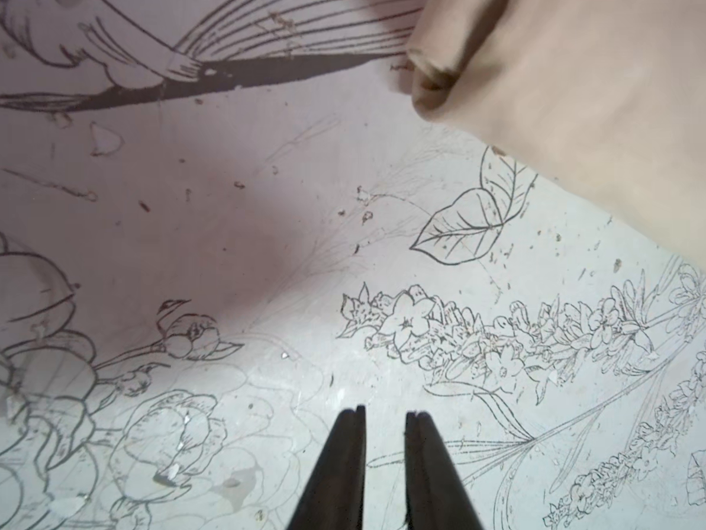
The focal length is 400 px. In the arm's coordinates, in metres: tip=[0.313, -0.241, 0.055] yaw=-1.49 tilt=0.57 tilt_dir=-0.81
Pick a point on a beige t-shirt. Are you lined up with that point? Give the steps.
Beige t-shirt: at (637, 38)
Going straight down, the gripper lands at: (333, 355)
Error right in the picture: about 0.067 m
Error up in the picture: about 0.090 m
Picture right, in the arm's axes = (cos(yaw), sin(yaw)) = (cos(-1.49), sin(-1.49)) = (0.081, -0.997)
Picture up, in the arm's axes = (-sin(yaw), cos(yaw)) = (0.997, 0.081)
Move = error right * picture right + error up * picture up = 0.067 * (0.081, -0.997) + 0.090 * (0.997, 0.081) = (0.095, -0.060) m
New position = tip + move = (0.313, -0.241) + (0.095, -0.060) = (0.408, -0.301) m
Distance to move = sqrt(0.095^2 + (-0.060)^2) = 0.112 m
Lined up (within 0.02 m)? 0.112 >= 0.02, so no
